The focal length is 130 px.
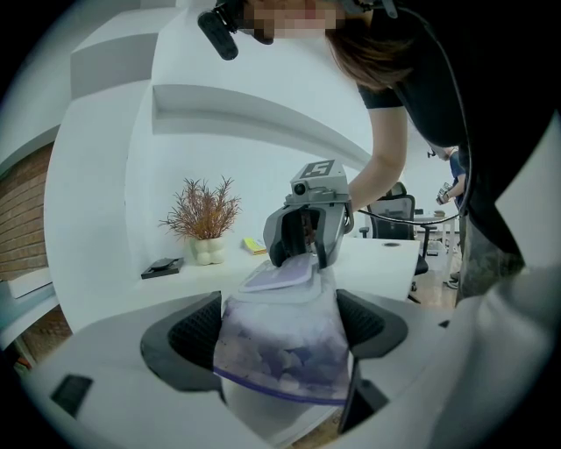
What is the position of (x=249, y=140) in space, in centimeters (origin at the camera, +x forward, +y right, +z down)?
(62.0, -16.8, -45.3)

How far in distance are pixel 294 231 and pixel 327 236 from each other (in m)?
0.074

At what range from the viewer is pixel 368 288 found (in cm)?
17.4

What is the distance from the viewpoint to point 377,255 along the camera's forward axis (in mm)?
307

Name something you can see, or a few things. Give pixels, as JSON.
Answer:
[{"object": "wet wipes pack", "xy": [283, 356]}]

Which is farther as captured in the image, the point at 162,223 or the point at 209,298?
the point at 162,223

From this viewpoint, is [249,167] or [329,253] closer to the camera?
[329,253]

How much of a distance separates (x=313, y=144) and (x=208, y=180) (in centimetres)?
77.8

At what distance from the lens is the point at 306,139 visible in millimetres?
842

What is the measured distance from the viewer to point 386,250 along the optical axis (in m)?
0.338

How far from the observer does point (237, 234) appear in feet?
2.005

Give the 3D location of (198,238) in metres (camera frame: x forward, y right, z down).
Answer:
(0.365, -0.251, 0.036)

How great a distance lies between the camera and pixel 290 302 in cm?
8.0

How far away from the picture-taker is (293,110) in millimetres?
591

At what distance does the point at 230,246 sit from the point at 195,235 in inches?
9.56

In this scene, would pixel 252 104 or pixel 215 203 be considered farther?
pixel 252 104

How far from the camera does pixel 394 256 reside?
0.275 metres

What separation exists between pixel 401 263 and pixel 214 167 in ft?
2.409
